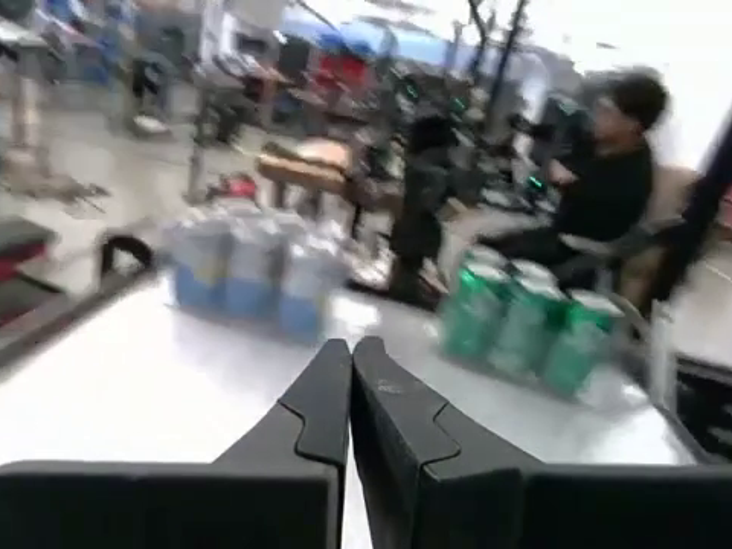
How wide does the green soda can seen at (475, 307) measure?
1. 5 inches
2. 2 inches
3. 3 inches
3.
I need the length of the green soda can seen at (475, 307).
1. 9 inches
2. 5 inches
2.
